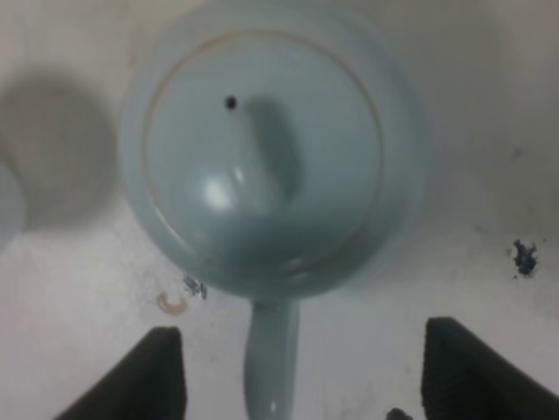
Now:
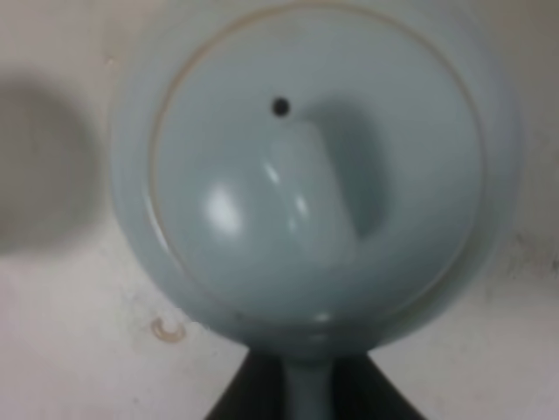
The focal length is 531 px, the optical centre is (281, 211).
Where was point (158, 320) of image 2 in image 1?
[163, 294]
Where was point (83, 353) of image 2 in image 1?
[95, 323]
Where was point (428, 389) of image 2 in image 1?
[397, 357]
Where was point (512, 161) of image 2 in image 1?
[468, 161]
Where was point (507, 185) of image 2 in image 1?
[464, 180]
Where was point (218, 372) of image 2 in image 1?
[215, 341]
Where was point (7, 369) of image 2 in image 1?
[25, 338]
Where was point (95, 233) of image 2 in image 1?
[111, 216]
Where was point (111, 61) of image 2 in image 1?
[131, 68]
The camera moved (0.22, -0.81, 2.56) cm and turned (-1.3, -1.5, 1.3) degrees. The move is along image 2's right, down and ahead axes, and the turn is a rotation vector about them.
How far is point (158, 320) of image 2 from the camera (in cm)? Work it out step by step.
In image 1: (163, 294)
Lens distortion: small
Corrected for the turn = (163, 294) rotated by (1.3, 1.5, -1.3) degrees = (180, 284)
Shift in y = 284 - 320 = -36 px
Pixels from centre = 284 - 211 = 73 px
Depth = (focal length · move down - pixels from centre · move ahead) / shift = (531 · (-0.81) - 73 · 2.56) / (-36) = (-430.11 - 186.88) / (-36) = -616.99 / (-36) = 17.1 cm
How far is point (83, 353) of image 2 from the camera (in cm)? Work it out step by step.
In image 1: (95, 323)
Lens distortion: small
Corrected for the turn = (95, 323) rotated by (1.3, 1.5, -1.3) degrees = (114, 314)
Shift in y = 314 - 353 = -39 px
Pixels from centre = 314 - 211 = 103 px
Depth = (focal length · move down - pixels from centre · move ahead) / shift = (531 · (-0.81) - 103 · 2.56) / (-39) = (-430.11 - 263.68) / (-39) = -693.79 / (-39) = 17.8 cm
